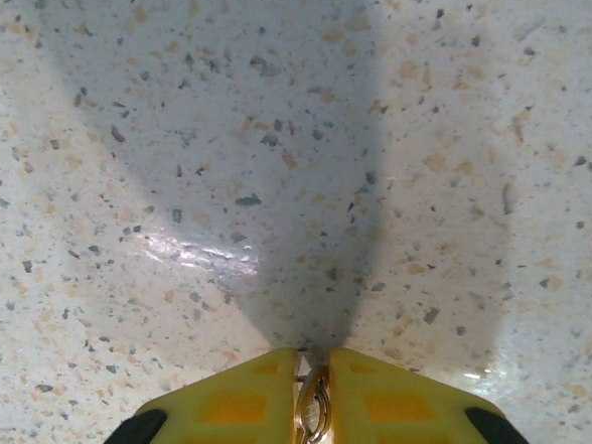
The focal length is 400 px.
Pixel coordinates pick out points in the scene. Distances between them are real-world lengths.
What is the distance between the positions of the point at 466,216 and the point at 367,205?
20 mm

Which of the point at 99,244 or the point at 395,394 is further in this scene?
the point at 99,244

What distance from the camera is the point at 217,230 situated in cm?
9.2

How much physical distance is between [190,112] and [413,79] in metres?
0.05

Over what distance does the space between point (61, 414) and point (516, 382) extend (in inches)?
4.89

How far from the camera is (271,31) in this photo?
7.9 cm

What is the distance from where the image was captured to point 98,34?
0.09m

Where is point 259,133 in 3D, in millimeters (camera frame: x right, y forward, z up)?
(-8, 84, 19)

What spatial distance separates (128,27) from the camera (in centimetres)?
8.4

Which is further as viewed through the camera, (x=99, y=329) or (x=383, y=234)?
(x=99, y=329)

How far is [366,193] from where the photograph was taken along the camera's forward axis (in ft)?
0.27

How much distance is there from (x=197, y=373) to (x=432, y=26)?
9.7 cm

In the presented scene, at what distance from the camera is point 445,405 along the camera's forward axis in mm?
64

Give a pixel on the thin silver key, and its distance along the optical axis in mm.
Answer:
(312, 405), 94 mm

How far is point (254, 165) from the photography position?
86mm

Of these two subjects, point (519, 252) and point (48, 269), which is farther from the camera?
point (48, 269)

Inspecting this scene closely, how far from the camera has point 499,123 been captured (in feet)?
0.24

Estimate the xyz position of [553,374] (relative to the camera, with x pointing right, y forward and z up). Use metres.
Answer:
(0.057, 0.085, -0.034)
